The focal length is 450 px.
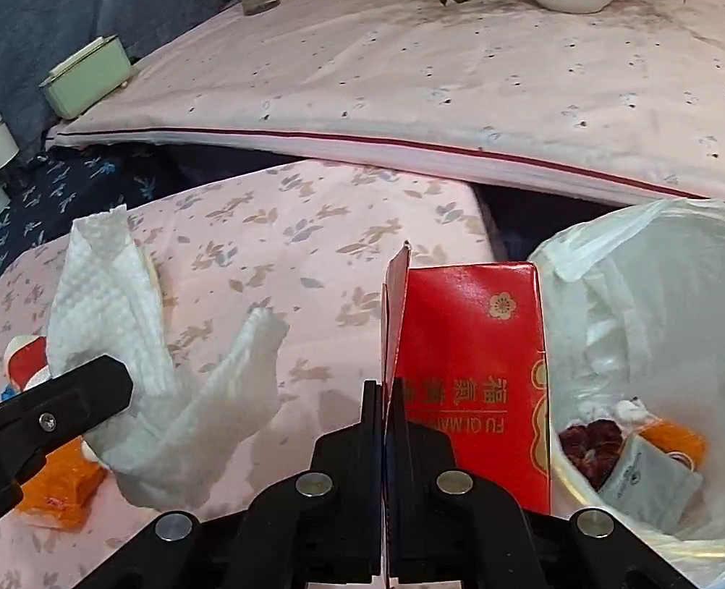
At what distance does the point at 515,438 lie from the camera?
0.384 ft

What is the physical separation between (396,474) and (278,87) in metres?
0.52

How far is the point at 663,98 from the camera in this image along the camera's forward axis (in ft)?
1.09

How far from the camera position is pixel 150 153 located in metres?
0.75

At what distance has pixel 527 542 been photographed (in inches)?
2.42

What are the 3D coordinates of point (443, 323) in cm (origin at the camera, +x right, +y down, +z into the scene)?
(2.4, 0.9, 13.0)

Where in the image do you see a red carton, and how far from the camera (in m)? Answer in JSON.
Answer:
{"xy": [471, 369], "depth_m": 0.125}

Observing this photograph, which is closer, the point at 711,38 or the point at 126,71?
the point at 711,38

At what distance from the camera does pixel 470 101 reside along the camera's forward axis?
37.6 centimetres

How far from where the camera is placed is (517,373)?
0.12 metres

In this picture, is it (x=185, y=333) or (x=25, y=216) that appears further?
(x=25, y=216)

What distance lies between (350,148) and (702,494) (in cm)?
46.9

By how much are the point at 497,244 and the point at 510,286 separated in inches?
8.87

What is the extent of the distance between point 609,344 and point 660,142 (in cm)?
18.4

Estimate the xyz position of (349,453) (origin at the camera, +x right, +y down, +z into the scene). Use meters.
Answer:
(-0.003, 0.034, 0.093)

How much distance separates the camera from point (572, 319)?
308mm

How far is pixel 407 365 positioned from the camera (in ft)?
0.42

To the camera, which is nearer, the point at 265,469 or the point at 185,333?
the point at 265,469
